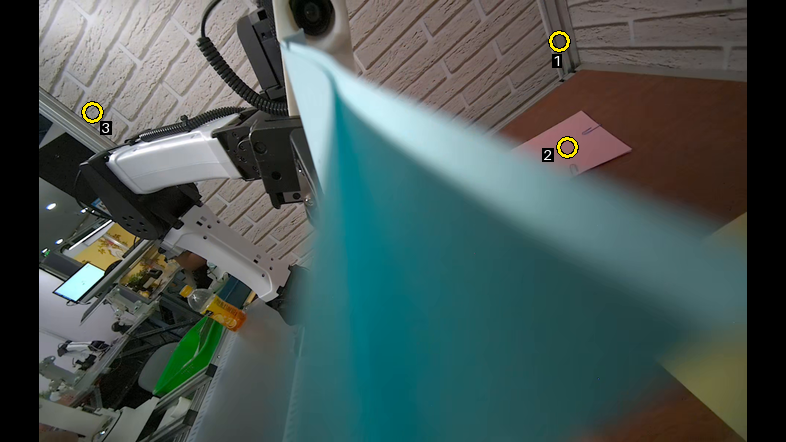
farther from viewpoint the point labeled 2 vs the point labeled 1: the point labeled 1
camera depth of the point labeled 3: 23.2 inches
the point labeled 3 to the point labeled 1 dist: 43.6 inches
